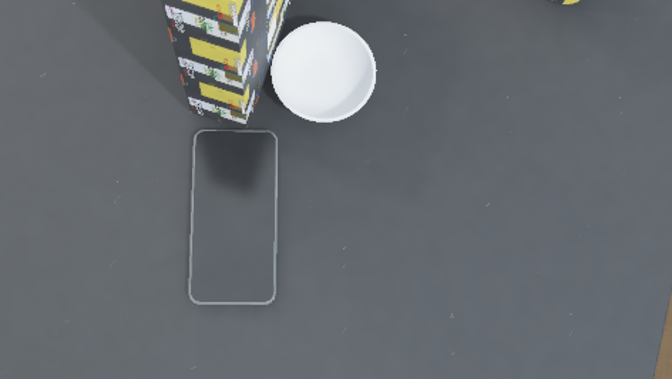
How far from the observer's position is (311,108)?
0.993 m

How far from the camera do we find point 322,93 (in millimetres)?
1001

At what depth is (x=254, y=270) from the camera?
37.82 inches

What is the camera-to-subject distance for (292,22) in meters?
1.018

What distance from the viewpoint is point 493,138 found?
3.299 ft

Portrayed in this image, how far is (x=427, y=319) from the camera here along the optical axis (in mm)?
969
